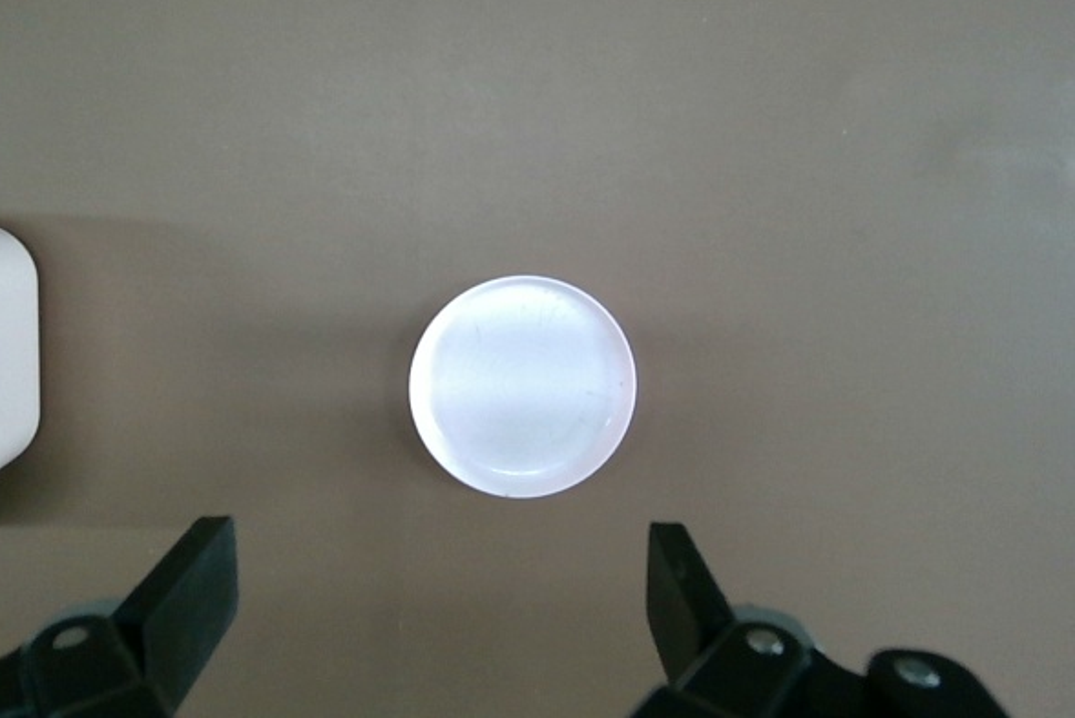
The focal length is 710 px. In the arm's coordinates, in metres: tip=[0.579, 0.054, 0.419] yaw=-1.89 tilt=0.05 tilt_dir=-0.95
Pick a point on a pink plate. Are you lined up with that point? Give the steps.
Pink plate: pixel (522, 384)
Spot straight below the gripper: (462, 318)
Gap right in the picture ≈ 0.049 m
Gap up in the picture ≈ -0.056 m
Picture right, in the arm's axes = (cos(yaw), sin(yaw)) = (cos(-1.89), sin(-1.89)) = (-0.314, -0.949)
Picture up, in the arm's axes = (-sin(yaw), cos(yaw)) = (0.949, -0.314)
Move = gap right · picture right + gap up · picture up = 0.049 · (-0.314, -0.949) + (-0.056) · (0.949, -0.314) = (-0.069, -0.029) m
Target = tip + move = (0.579, 0.054) + (-0.069, -0.029) = (0.510, 0.025) m
Length of the move = √((-0.069)² + (-0.029)²) = 0.075 m
Lined up (within 0.02 m)? 0.075 ≥ 0.02, so no
